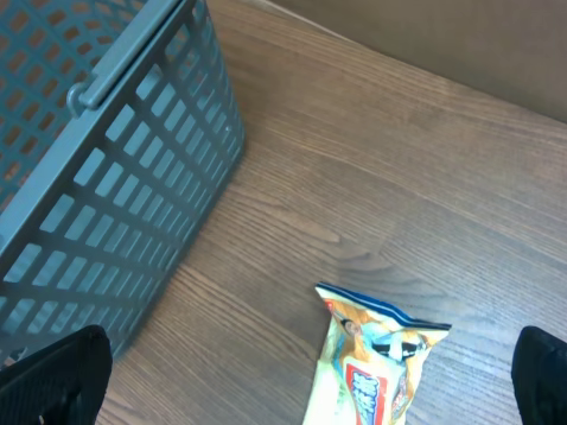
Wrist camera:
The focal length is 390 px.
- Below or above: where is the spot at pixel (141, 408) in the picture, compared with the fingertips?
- In the picture, the spot at pixel (141, 408) is below the fingertips.
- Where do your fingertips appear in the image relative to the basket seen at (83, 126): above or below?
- The fingertips appear below the basket seen at (83, 126) in the image.
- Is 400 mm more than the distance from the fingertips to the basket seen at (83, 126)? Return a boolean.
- True
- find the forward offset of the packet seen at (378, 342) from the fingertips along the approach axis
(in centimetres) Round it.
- The packet seen at (378, 342) is 19 cm ahead.
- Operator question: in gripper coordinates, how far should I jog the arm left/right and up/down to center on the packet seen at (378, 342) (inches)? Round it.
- You'd move 3 in right and 7 in down.
